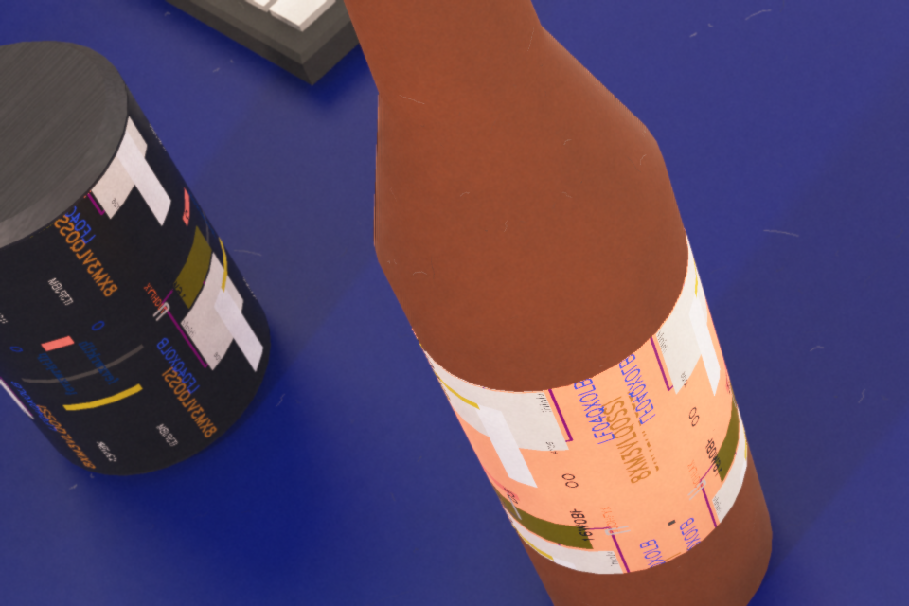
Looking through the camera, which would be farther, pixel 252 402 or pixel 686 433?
pixel 252 402

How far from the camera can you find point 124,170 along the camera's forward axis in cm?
45.8

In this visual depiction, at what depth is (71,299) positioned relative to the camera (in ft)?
1.52

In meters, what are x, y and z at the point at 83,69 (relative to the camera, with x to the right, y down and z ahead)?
(-0.096, -0.060, 0.470)

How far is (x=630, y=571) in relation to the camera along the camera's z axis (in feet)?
1.37

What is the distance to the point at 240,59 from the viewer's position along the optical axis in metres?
0.63

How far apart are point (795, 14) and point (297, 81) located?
0.17 meters

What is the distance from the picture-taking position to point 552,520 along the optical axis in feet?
1.33

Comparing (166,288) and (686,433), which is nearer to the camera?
(686,433)

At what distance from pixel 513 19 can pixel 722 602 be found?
7.20 inches

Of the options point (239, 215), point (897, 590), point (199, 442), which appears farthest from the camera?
point (239, 215)

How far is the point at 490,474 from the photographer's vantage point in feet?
1.34

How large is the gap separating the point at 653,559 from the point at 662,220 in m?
0.10

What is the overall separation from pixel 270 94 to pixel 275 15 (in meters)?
0.03

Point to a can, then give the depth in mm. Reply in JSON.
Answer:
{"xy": [112, 275], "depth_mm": 466}

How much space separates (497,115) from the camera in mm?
322

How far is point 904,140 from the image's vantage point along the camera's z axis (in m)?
0.52

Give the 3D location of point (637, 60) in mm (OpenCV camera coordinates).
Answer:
(57, -76, 572)
